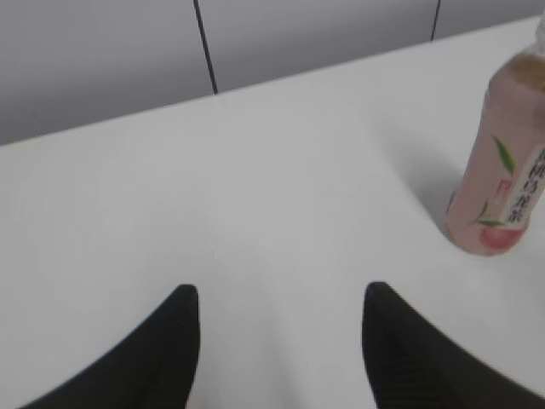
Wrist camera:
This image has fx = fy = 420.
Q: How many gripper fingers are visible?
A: Two fingers
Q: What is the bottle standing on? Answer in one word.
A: Table
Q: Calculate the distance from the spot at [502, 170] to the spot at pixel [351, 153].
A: Roughly 193 millimeters in a straight line.
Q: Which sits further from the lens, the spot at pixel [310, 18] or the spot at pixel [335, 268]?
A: The spot at pixel [310, 18] is farther.
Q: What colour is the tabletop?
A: The tabletop is white.
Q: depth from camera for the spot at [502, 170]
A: It's 300 millimeters away.
